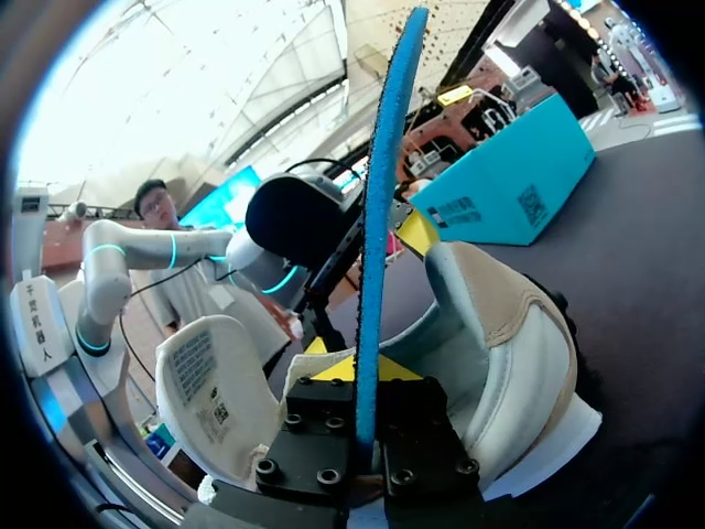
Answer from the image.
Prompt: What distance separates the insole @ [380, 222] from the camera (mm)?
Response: Approx. 61 mm

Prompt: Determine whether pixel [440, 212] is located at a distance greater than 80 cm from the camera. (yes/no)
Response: No

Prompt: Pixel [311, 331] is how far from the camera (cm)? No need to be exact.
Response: Approx. 18 cm

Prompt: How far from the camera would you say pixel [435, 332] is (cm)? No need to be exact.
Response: Approx. 11 cm

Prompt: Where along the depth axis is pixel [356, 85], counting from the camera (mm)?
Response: Approx. 4821 mm

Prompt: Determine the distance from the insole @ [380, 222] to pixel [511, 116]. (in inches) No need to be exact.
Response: Approx. 214 in

